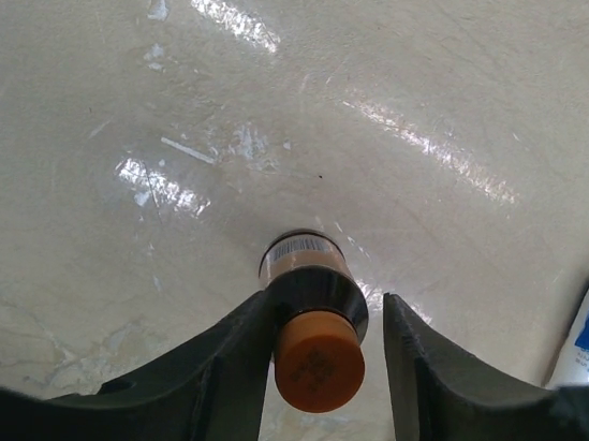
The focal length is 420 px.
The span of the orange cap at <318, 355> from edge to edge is twenty-six millimetres.
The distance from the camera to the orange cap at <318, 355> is one hundred nineteen millimetres.
